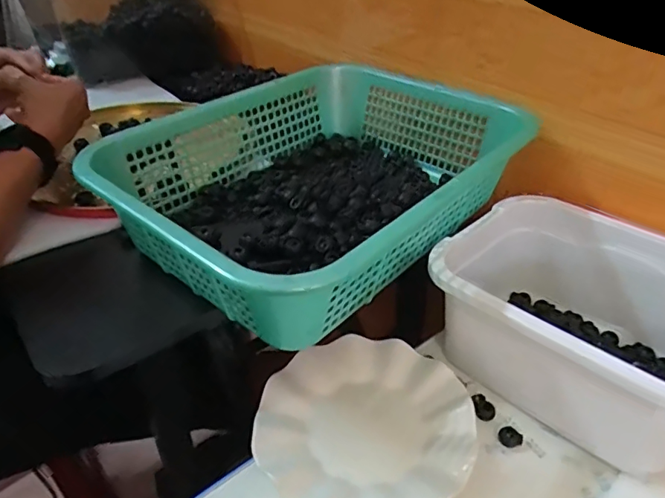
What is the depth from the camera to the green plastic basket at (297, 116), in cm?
52.7
